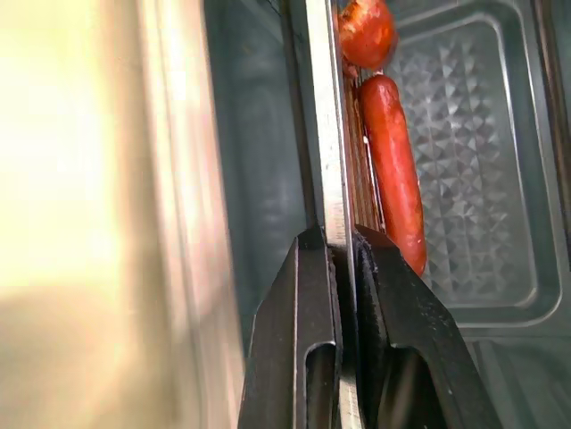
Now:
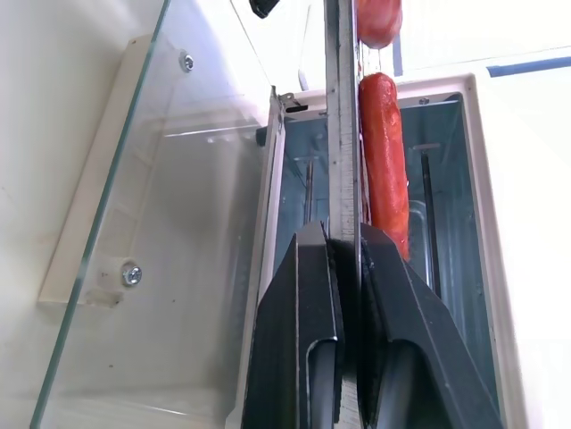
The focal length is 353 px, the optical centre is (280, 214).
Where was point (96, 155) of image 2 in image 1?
out of view
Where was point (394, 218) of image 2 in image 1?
moved
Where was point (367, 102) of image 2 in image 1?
moved
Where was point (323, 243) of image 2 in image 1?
on the gripper
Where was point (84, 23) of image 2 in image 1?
out of view
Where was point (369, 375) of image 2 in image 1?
on the gripper
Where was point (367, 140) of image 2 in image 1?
moved
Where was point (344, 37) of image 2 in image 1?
moved
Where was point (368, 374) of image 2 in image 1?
on the gripper
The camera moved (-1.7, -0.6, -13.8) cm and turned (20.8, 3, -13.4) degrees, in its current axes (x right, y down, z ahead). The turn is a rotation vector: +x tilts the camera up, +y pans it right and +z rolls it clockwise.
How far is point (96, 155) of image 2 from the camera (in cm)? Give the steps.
In image 1: out of view, so can't triangulate
Estimated depth ≈ 17.4 cm
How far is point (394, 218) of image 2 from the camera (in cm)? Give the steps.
In image 1: it moved, so can't triangulate
Estimated depth ≈ 12.5 cm
